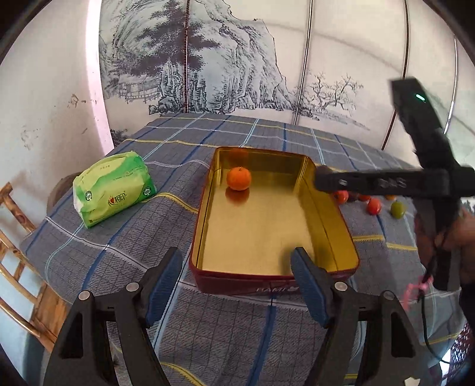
Q1. In a horizontally flipped copy of this photo, which side of the orange at pixel 238,178 would the green tissue pack be on: left or right?
(a) right
(b) left
A1. (a)

Q2. If the orange at pixel 238,178 stays put and the green tissue pack is nudged so they touch, which way is the green tissue pack nudged, right or left, as the camera sees it?
(a) left
(b) right
A2. (b)

